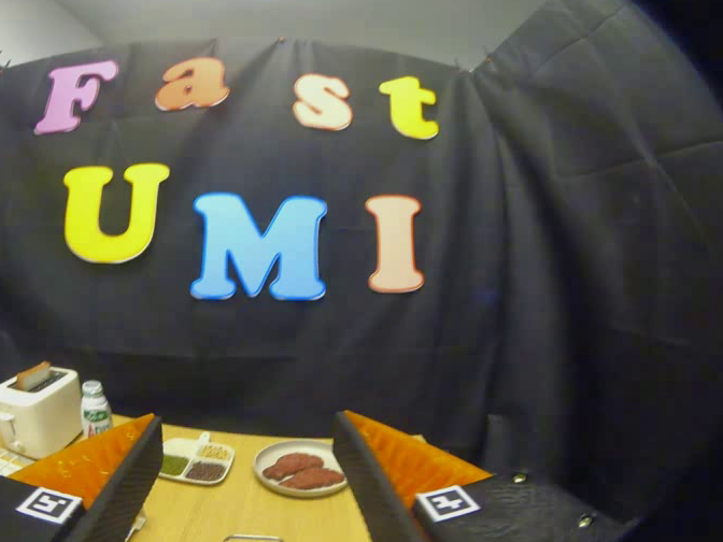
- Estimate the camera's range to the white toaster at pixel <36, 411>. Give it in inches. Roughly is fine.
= 14
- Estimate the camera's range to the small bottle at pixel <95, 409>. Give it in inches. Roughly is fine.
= 17
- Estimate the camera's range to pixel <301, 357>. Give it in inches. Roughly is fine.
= 36
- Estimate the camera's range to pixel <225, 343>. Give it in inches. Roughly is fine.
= 33
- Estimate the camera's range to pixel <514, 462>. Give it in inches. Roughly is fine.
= 33
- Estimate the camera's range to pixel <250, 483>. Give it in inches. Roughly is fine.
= 21
